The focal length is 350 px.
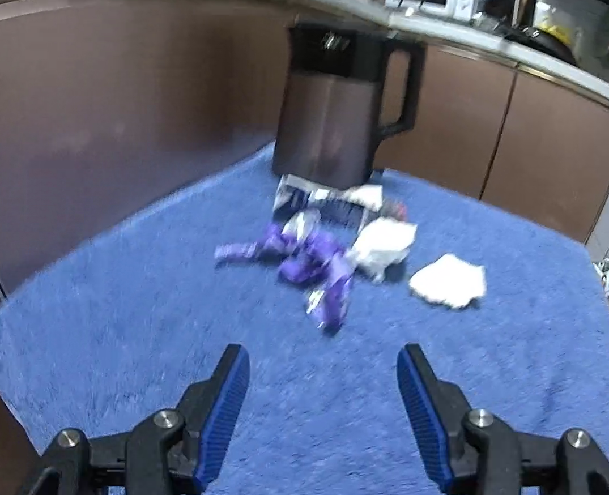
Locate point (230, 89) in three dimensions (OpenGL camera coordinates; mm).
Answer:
(-113, 235, -474)

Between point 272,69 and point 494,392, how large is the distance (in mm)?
569

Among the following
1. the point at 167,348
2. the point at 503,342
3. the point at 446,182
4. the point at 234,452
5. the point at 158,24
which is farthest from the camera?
the point at 446,182

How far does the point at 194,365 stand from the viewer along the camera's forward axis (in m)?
0.23

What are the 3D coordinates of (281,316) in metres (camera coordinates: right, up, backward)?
(-0.020, -0.057, -0.286)

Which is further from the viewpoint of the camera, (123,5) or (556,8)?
(556,8)

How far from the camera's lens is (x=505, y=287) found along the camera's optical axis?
34.4 centimetres

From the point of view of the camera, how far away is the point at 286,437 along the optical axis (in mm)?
195

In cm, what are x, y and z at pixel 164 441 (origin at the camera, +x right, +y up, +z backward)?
(-3.3, -4.4, -6.6)

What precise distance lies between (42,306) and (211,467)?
0.930 ft

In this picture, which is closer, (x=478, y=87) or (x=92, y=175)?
(x=92, y=175)

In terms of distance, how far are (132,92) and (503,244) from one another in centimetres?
50.4

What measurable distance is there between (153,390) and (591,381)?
0.38 metres

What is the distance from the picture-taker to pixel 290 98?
45.0 cm

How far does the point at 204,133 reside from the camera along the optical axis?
0.46 meters

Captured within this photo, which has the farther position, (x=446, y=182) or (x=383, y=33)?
(x=446, y=182)

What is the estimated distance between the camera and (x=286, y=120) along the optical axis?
1.547 ft

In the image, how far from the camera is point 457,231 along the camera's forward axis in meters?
0.44

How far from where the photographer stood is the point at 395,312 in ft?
0.98

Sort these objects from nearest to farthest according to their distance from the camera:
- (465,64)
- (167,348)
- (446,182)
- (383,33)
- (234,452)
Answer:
(234,452)
(167,348)
(383,33)
(465,64)
(446,182)

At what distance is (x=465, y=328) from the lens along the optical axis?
0.29m

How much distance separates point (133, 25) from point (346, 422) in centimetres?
41.8

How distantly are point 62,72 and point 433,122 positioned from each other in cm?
108.6
